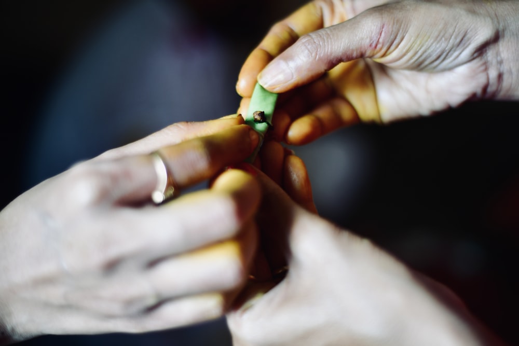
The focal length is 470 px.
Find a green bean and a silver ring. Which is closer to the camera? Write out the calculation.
Green bean: pixel (260, 114), depth ≈ 25.9 cm
Silver ring: pixel (163, 181), depth ≈ 17.9 cm
Comparison: 17.9 < 25.9
Closer: silver ring
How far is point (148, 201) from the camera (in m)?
0.18
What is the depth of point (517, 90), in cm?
33.1
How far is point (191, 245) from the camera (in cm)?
17.2
